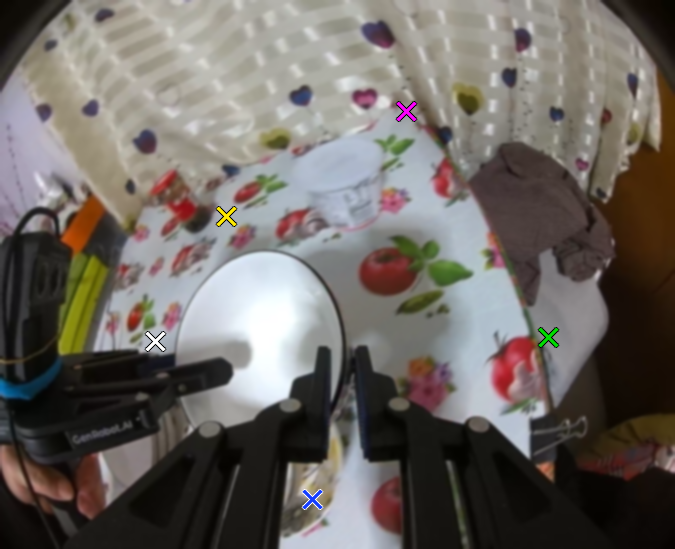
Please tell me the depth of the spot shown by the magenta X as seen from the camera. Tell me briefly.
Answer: Approximately 37.5 centimetres.
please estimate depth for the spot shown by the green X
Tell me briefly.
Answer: I'd estimate 39.0 centimetres.
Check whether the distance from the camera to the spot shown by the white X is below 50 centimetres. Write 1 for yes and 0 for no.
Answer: 1
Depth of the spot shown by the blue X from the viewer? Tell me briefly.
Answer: It's roughly 17.6 centimetres from the lens.
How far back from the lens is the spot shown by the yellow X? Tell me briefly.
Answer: Maybe 46.7 centimetres.
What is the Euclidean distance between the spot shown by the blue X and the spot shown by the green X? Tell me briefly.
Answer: Roughly 50.6 centimetres.
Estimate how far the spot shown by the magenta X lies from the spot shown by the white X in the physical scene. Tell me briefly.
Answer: Somewhere around 59.6 centimetres.
